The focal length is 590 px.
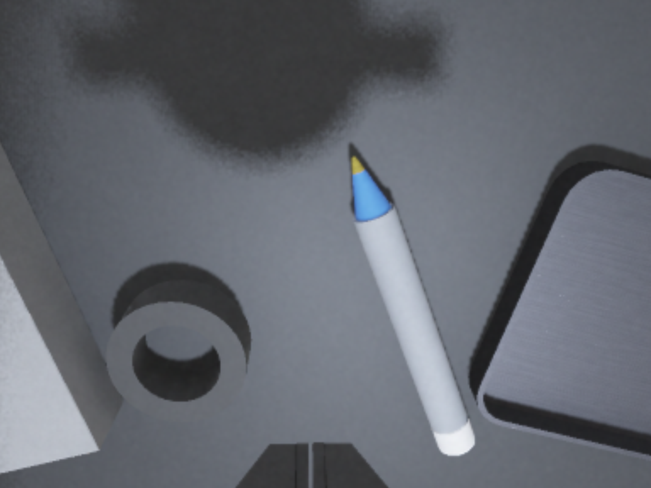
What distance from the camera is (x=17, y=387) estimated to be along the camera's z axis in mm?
201

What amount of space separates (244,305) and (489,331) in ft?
0.310

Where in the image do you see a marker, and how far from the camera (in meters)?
(409, 314), 0.212 meters

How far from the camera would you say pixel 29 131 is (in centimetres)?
20.2

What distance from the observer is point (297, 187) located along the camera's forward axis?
8.28 inches

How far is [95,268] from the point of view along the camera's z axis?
8.64 inches

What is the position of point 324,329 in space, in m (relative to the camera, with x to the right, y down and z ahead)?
(0.000, 0.033, 0.230)

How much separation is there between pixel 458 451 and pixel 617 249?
9.7 centimetres

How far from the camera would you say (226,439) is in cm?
24.8

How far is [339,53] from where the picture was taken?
195 millimetres

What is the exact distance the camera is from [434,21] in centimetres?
19.3

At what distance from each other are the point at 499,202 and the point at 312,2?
0.093 m

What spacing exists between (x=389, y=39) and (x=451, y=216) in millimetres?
65

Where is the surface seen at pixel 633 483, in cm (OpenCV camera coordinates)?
(13.5, 10.5, 26.0)

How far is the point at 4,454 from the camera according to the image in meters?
0.211

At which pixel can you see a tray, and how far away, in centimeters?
(626, 322), 22.8 centimeters
